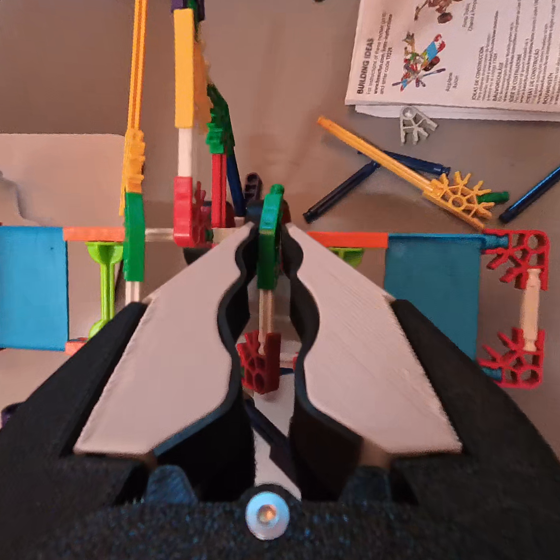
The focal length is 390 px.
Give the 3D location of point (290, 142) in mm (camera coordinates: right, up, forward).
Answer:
(7, 92, 253)

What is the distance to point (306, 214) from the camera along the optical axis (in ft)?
0.771

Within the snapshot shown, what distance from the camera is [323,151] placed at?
247 mm

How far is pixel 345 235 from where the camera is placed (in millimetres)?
155

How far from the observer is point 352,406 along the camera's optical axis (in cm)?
7.1

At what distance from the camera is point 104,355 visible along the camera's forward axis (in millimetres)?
80

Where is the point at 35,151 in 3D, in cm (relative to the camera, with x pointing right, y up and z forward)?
(-18.9, 10.0, 29.4)

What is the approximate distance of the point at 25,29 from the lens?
0.327 metres

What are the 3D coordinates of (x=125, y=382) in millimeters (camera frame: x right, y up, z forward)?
(-30, -20, 75)

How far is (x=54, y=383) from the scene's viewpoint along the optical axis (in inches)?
2.93

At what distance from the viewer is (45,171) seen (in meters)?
0.287

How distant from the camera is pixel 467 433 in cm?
6.7
